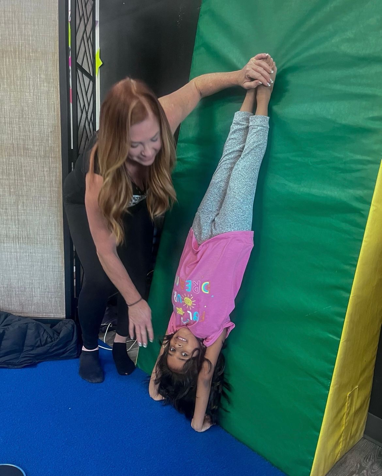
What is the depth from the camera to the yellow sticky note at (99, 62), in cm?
181.6
